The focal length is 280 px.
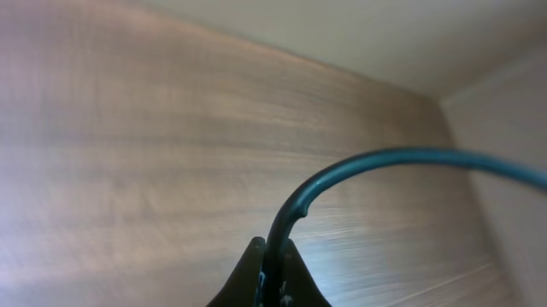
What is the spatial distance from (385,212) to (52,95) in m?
0.569

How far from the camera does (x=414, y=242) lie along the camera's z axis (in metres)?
0.572

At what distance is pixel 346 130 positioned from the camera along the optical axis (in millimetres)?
592

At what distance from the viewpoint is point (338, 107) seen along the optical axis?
609mm

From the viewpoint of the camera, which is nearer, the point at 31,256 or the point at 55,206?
the point at 31,256

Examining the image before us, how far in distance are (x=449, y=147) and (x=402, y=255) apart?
46.8cm

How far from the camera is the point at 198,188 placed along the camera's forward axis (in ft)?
1.212

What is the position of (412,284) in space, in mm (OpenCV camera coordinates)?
(263, 247, 520)

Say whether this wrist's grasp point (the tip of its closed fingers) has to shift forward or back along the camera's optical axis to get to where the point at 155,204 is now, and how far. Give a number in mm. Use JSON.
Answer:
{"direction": "forward", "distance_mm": 238}

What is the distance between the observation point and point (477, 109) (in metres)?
0.840

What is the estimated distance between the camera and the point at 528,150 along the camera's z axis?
73.6cm

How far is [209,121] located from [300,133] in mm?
174

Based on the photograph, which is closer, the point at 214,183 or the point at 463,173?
the point at 214,183

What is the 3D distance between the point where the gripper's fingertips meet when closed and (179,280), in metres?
0.270

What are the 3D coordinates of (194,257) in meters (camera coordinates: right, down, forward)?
(-0.096, 0.125, 0.335)

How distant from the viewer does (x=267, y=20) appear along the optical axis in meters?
0.501

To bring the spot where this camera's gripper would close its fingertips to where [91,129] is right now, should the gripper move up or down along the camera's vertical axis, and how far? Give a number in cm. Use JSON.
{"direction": "up", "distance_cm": 6.4}

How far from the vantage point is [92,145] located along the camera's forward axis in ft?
1.054

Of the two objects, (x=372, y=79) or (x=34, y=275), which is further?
(x=372, y=79)

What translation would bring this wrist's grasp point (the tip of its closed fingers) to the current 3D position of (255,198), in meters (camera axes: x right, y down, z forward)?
(-0.026, 0.032, 0.316)

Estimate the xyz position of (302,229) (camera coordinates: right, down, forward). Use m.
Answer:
(0.046, 0.119, 0.435)

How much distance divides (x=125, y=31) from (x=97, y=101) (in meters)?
0.125

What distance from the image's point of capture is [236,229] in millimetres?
376

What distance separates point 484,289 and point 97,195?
2.677ft

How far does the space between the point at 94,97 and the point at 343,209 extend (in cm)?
41.8

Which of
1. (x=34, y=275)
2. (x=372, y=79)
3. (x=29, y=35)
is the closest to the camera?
(x=34, y=275)

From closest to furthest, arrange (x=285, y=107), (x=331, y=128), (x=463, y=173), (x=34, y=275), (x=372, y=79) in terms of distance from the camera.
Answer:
(x=34, y=275), (x=285, y=107), (x=331, y=128), (x=372, y=79), (x=463, y=173)
